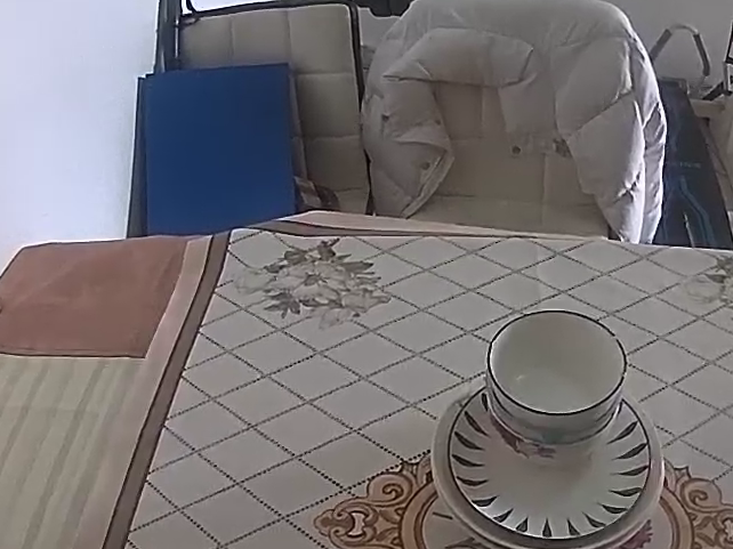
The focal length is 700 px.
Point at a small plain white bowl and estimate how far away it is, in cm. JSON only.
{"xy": [553, 365], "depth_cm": 57.0}
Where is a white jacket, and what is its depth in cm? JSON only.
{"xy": [565, 66], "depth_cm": 117.8}
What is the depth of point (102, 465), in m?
0.663
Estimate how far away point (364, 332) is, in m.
0.766
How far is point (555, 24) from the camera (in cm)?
114.8
